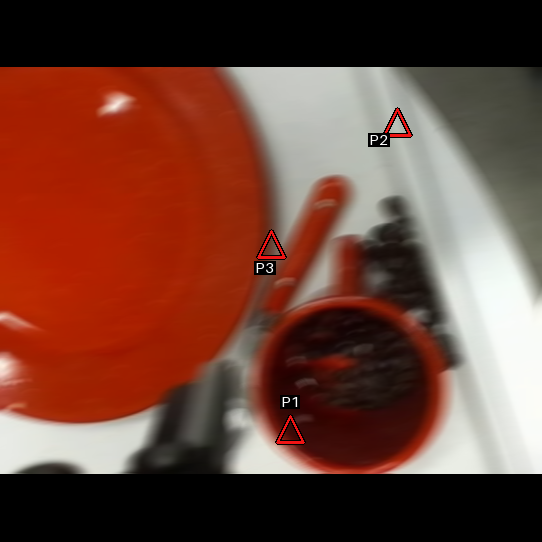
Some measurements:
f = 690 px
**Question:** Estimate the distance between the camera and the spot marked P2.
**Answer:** ~36.8 centimeters

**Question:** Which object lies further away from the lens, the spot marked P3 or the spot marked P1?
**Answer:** the spot marked P3

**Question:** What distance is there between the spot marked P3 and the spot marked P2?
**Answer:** ~10.0 centimeters

